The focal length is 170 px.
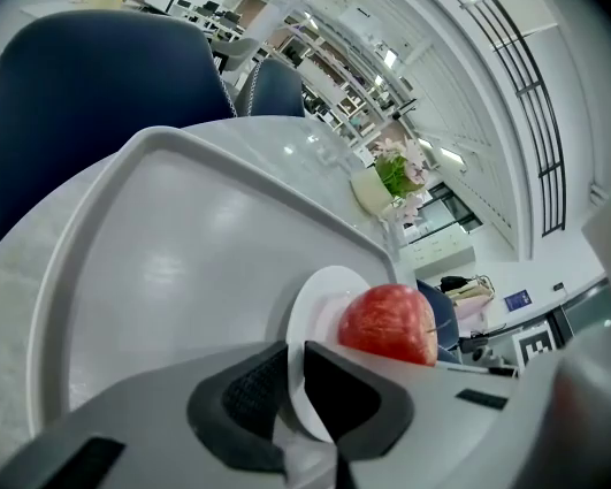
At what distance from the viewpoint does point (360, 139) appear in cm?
215.4

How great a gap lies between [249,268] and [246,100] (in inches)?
16.71

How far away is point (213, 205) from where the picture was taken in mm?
120

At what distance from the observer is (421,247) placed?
3.924 m

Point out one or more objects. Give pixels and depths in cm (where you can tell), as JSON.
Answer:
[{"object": "apple", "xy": [388, 326]}, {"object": "plate", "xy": [313, 310], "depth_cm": 12.2}]

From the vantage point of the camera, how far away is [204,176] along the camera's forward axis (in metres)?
0.123

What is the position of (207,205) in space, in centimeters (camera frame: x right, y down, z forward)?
(-7.1, -3.0, 11.6)

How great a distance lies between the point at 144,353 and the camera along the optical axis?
0.053 m

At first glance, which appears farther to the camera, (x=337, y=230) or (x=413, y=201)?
(x=413, y=201)

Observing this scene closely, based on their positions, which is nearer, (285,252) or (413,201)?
(285,252)

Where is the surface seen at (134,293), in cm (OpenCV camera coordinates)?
(-8.5, 2.3, 6.2)

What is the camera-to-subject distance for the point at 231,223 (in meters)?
0.125

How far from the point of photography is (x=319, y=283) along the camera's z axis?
0.132 metres

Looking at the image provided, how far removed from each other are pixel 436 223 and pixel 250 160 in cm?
589.9

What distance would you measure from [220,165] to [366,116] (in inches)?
116.88

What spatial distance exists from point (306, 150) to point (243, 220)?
0.301 metres

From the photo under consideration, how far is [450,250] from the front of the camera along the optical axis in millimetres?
3243

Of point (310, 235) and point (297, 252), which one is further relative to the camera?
point (310, 235)
